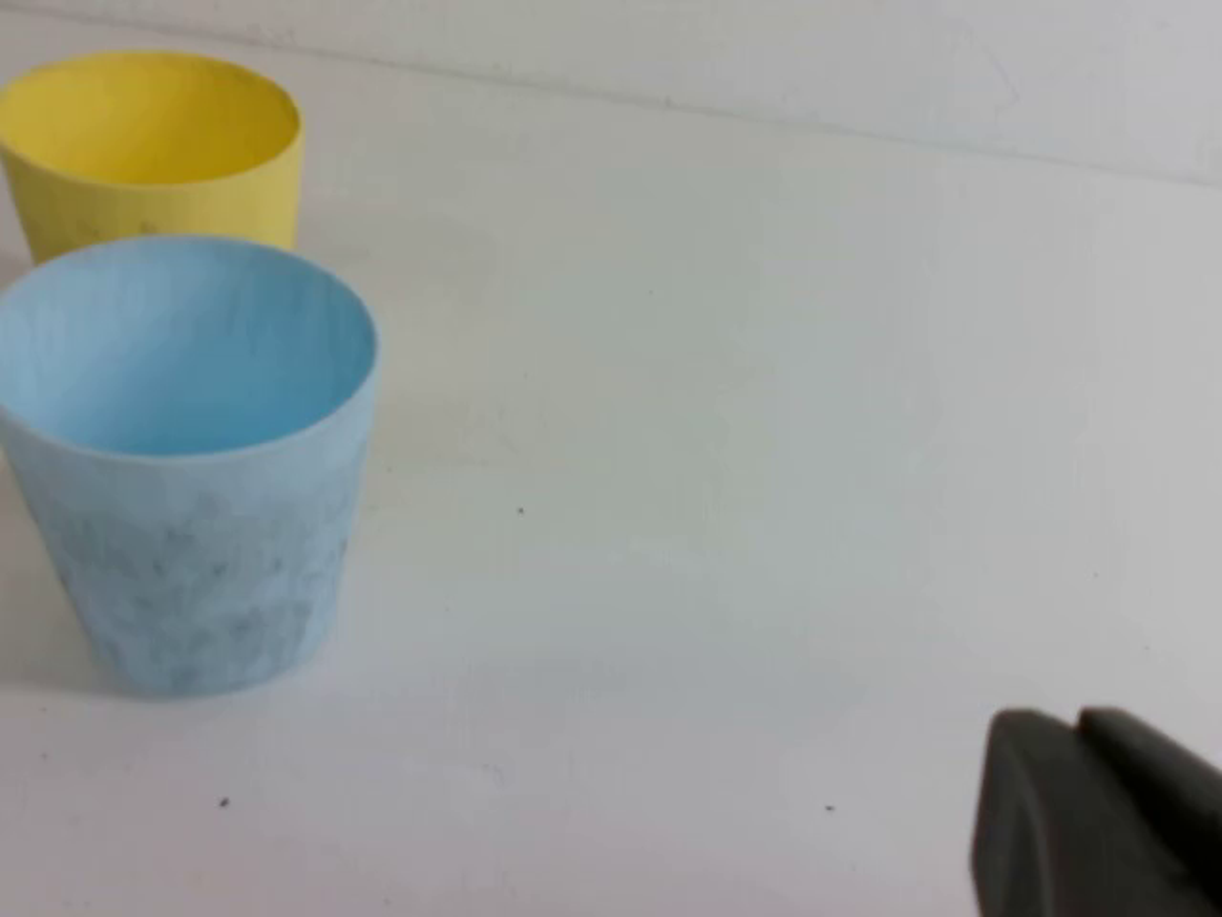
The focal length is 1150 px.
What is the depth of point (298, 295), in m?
0.269
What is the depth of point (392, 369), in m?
0.385
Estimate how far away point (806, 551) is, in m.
0.353
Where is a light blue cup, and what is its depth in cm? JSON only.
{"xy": [184, 461], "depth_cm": 21.3}
